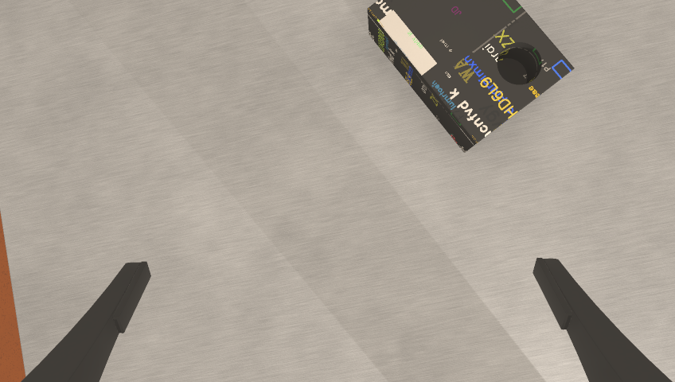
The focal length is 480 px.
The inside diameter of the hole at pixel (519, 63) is 22 mm.
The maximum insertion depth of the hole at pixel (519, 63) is 24 mm.
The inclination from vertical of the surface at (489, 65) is 90°.
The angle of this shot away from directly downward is 6°.
